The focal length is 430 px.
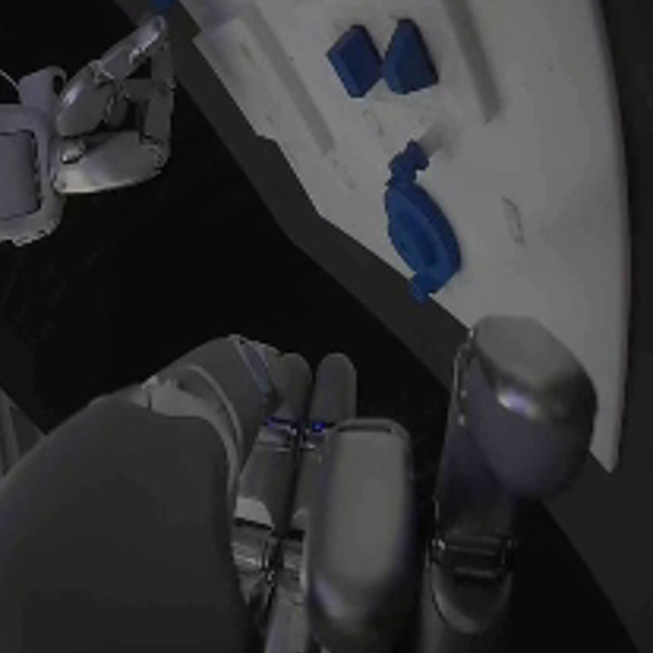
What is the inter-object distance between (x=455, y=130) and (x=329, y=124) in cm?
13.8

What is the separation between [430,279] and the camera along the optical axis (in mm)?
303

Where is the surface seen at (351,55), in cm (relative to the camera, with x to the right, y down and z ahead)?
(1.8, -10.0, 19.8)

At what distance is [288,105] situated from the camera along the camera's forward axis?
324 millimetres

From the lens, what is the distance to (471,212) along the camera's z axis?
238 mm

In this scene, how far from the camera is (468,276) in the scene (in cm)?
28.5

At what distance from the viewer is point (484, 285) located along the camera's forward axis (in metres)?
0.273

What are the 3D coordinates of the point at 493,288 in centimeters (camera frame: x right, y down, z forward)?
(10.1, -2.1, 26.4)

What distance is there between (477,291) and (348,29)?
0.150 meters

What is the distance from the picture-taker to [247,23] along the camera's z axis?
11.14 inches

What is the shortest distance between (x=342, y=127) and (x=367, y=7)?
0.130 m

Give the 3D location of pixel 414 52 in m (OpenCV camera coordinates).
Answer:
(0.040, -0.087, 0.170)

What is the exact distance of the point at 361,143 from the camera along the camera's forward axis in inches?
11.99

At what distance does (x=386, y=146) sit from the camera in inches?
10.87

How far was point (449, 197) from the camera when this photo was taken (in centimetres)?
25.0
